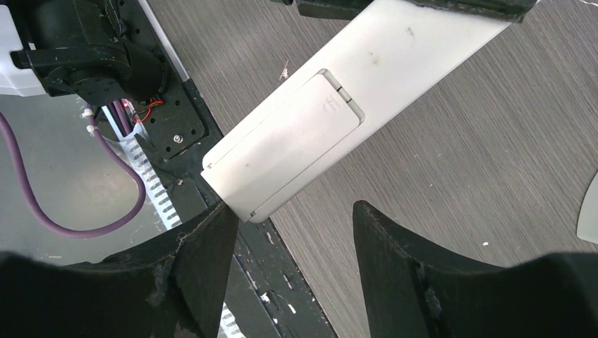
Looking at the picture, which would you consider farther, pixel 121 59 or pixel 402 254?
pixel 121 59

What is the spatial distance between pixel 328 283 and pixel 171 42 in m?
0.341

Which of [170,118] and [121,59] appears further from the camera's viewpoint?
[170,118]

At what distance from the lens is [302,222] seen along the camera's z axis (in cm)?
35.0

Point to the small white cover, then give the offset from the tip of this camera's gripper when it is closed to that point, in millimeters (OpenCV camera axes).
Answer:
(283,144), offset (-3, -26, -35)

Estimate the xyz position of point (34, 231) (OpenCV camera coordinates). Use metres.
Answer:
(-0.384, 0.088, 0.435)

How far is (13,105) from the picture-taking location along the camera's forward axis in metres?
0.423

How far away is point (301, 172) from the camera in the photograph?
0.115 meters

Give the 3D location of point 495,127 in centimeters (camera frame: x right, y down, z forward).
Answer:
(19.2, -4.2, 29.8)

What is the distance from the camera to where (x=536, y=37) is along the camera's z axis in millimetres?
284

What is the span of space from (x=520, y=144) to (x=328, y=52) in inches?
10.93

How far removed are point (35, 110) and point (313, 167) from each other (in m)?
0.483

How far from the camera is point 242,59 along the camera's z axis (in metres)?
0.348

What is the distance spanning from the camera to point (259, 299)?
0.366m

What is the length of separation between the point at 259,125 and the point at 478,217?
0.930 feet

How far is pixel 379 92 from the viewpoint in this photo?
106 mm

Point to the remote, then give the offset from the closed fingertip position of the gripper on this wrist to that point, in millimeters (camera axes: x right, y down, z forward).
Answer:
(338, 105), offset (17, -40, -41)

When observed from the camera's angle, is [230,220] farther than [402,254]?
Yes

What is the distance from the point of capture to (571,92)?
28.2cm
